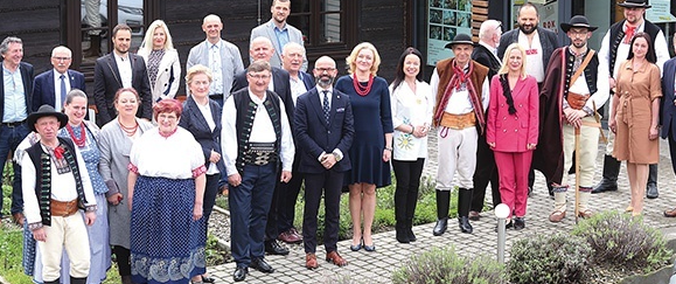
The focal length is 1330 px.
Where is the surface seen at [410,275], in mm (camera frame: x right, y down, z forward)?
(557, 1025, 10232)

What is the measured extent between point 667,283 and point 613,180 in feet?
10.7

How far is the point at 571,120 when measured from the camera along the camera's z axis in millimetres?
13091

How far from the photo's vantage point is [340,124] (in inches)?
450

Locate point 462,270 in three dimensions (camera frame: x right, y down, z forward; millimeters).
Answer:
(956, 982, 10164)

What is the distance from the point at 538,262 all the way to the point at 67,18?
26.9ft

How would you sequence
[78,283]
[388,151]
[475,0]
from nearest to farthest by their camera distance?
[78,283] → [388,151] → [475,0]

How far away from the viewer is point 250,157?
1109 cm

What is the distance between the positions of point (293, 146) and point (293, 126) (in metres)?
0.18

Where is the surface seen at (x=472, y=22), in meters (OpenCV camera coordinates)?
(1.90, -1.68, 18.76)

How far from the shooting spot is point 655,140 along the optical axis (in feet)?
43.0

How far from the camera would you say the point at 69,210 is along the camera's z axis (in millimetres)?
9849

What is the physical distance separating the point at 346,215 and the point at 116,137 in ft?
10.4

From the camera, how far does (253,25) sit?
18.2 metres

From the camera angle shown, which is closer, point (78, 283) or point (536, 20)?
point (78, 283)

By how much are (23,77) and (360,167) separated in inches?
139

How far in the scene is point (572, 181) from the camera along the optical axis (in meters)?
14.9

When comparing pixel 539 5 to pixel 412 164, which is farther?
pixel 539 5

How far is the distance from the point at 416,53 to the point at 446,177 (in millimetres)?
1271

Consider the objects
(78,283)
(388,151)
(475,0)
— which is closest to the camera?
(78,283)

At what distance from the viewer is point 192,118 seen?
1088cm

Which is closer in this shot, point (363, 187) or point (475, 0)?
point (363, 187)

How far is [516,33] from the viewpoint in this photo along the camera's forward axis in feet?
44.4
